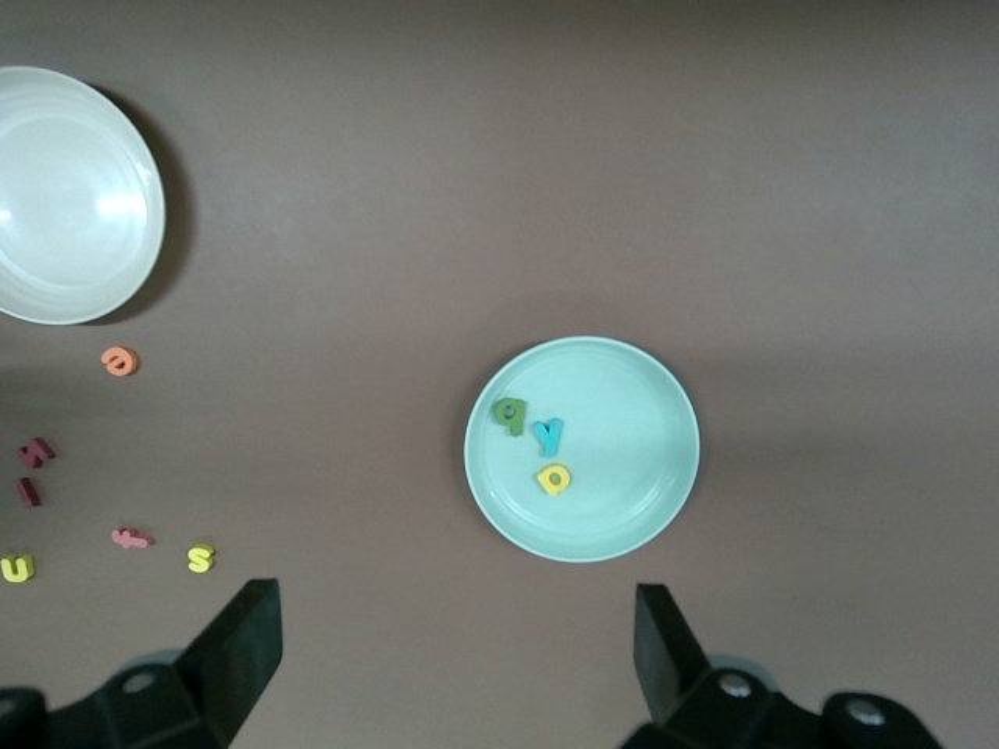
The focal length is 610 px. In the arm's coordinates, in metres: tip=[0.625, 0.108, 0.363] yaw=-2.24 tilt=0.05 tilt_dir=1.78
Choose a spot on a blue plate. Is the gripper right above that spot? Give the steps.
Blue plate: pixel (629, 445)
Spot straight below the gripper: (500, 383)
Gap right in the picture ≈ 0.112 m
Gap up in the picture ≈ -0.058 m
Picture right, in the arm's axes = (cos(yaw), sin(yaw)) = (cos(-2.24), sin(-2.24)) = (-0.620, -0.784)
Picture up, in the arm's axes = (-sin(yaw), cos(yaw)) = (0.784, -0.620)
Move = gap right × picture right + gap up × picture up = 0.112 × (-0.620, -0.784) + (-0.058) × (0.784, -0.620) = (-0.115, -0.052) m
New position = tip + move = (0.625, 0.108) + (-0.115, -0.052) = (0.510, 0.056) m
Distance to move = √((-0.115)² + (-0.052)²) = 0.126 m
Lined up (within 0.02 m)? 0.126 ≥ 0.02, so no
